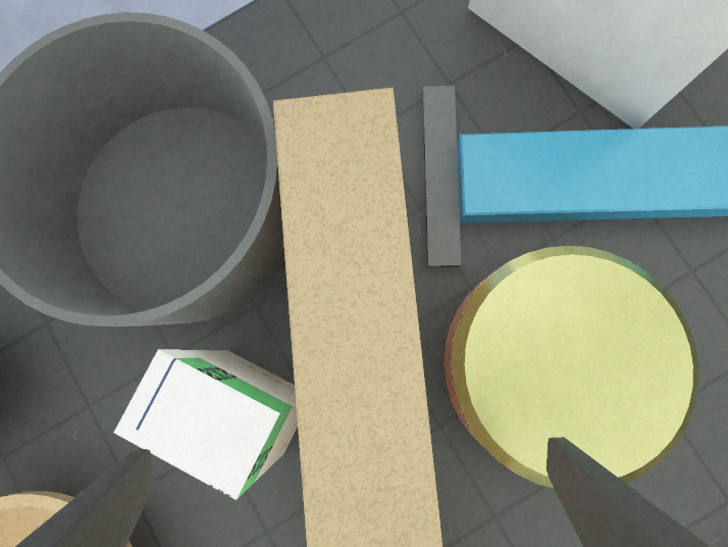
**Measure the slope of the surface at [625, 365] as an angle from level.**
About 0°.

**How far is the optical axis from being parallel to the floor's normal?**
About 8°.

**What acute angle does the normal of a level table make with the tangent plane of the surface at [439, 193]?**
About 90°.

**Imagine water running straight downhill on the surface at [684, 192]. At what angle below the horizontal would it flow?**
About 0°.

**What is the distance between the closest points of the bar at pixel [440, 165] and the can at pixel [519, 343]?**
About 1.0 cm.

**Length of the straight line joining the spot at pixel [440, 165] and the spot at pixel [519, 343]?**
About 8.3 cm.

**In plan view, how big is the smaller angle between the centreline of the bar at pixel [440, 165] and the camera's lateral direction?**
About 89°.

